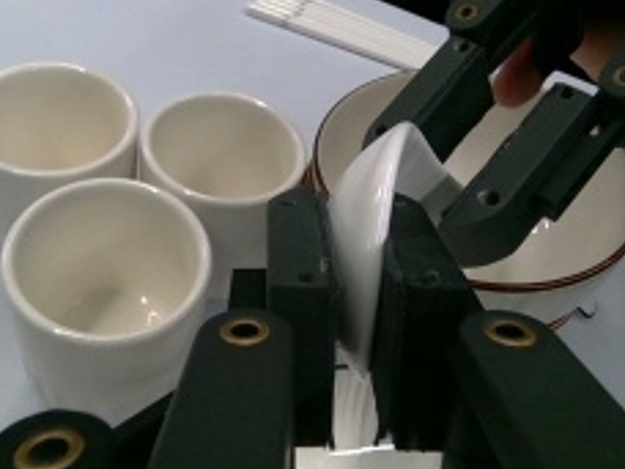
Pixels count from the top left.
Of point x=270, y=355 and point x=609, y=100, the one sitting further away is point x=609, y=100.
Of point x=585, y=316 and point x=524, y=308, the one sitting further away is point x=585, y=316.
Of point x=546, y=305 and point x=527, y=53, the one sitting further away is point x=546, y=305.
Seen from the camera, point x=56, y=218 lies at a depth of 192 mm.
Between point x=585, y=316 and point x=527, y=53, the distance is 187 mm.
From point x=546, y=305 to point x=524, y=308 it is 7 mm.
